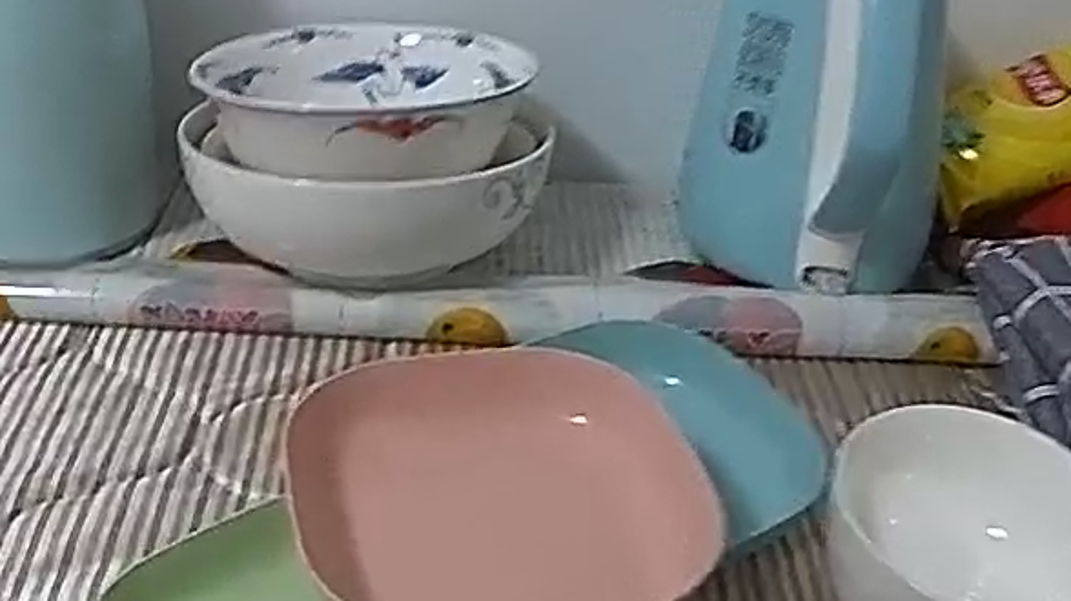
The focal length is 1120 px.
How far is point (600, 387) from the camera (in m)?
0.43
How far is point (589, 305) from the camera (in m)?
0.54
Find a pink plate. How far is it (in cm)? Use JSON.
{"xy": [479, 503], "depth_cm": 40.6}
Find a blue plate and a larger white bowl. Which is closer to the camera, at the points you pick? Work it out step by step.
Blue plate: pixel (764, 454), depth ≈ 46.4 cm
Larger white bowl: pixel (337, 232), depth ≈ 51.6 cm
Depths: 46.4 < 51.6
Closer: blue plate
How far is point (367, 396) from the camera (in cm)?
42.7
